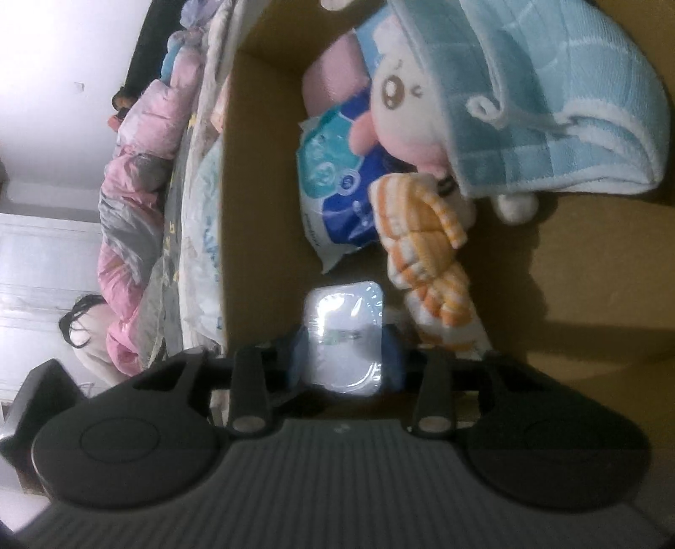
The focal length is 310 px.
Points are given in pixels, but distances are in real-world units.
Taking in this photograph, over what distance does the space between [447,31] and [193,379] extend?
0.189 meters

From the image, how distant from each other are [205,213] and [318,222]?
0.363 ft

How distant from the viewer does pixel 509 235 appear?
17.2 centimetres

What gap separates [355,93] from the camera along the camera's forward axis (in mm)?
251

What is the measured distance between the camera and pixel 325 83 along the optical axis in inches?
11.55

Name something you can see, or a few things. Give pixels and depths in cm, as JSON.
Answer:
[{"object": "box wall", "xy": [253, 169], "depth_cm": 26.9}]

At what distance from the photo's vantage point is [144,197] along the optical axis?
107.8 centimetres

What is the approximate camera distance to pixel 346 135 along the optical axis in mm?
231

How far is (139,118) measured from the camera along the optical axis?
914mm

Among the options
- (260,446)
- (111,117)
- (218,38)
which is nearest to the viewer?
(260,446)

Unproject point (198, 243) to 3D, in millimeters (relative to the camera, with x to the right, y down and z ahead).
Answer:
(-137, -16, 276)

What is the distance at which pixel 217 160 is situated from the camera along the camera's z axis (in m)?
0.282

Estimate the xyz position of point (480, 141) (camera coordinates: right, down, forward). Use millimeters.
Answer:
(65, -56, 133)

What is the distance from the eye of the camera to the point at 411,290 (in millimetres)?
167

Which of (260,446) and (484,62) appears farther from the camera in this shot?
(484,62)

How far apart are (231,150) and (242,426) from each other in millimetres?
257

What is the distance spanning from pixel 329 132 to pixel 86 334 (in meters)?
1.751

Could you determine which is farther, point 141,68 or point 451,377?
point 141,68
